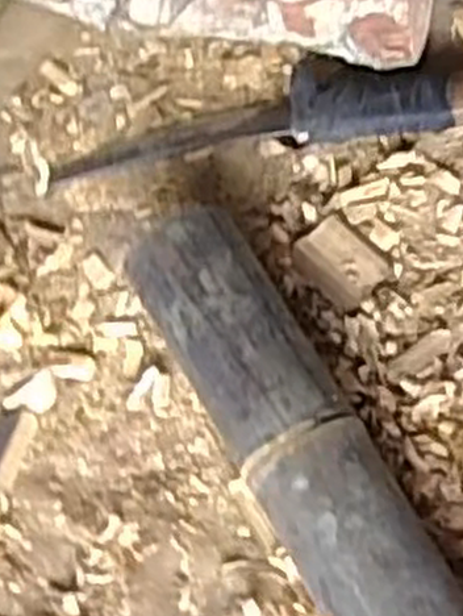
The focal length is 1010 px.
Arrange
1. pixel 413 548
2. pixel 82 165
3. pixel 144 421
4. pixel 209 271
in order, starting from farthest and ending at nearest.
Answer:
pixel 82 165, pixel 144 421, pixel 209 271, pixel 413 548

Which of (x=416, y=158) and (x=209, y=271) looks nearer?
(x=209, y=271)

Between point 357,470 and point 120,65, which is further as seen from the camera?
point 120,65

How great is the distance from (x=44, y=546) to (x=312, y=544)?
18.3 centimetres

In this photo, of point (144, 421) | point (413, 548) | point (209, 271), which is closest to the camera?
point (413, 548)

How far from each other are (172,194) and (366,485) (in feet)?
0.83

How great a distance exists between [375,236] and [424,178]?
0.05m

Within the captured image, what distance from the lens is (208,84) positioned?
69.6 cm

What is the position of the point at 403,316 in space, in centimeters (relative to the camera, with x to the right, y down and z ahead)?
(10.4, 0.5, 60.8)

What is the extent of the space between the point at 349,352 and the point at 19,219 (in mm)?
235

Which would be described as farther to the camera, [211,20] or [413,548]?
[211,20]

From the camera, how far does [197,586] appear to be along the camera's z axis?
0.58 metres

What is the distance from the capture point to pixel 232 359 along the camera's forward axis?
546 mm

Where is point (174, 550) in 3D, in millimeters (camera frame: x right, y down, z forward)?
(-33, 142, 588)

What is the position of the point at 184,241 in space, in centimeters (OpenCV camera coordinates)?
(-2.5, -3.6, 56.9)

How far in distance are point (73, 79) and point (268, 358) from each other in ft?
0.91

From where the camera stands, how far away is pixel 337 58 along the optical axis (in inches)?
26.50

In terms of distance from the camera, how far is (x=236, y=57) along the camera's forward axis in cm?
69.8

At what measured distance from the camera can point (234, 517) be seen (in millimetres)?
591

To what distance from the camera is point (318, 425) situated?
52.5 cm

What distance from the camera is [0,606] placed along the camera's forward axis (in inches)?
23.37

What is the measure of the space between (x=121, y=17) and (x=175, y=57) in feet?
0.16

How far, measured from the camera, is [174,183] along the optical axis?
2.208 feet
